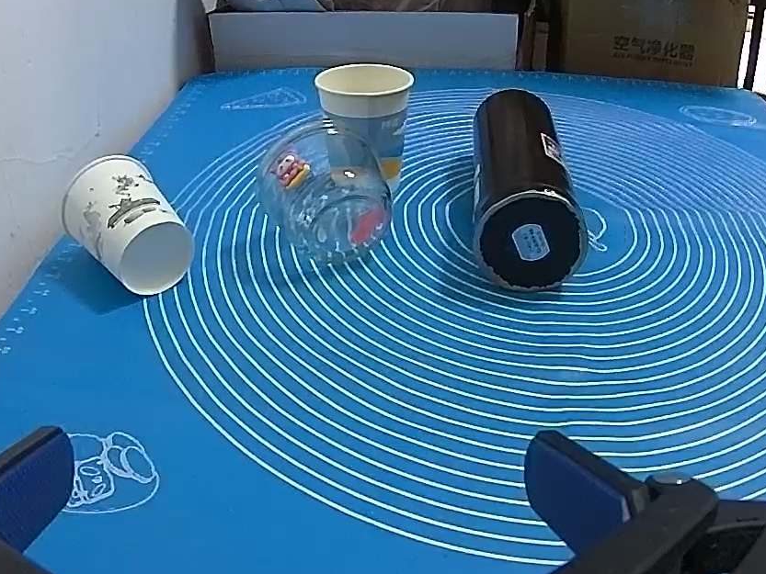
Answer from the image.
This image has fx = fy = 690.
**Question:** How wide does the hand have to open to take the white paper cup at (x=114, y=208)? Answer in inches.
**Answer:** Around 2.2 inches, I'd say.

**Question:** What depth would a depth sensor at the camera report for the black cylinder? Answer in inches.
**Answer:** Close to 14.5 inches.

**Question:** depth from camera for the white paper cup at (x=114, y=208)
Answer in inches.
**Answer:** About 15.7 inches.

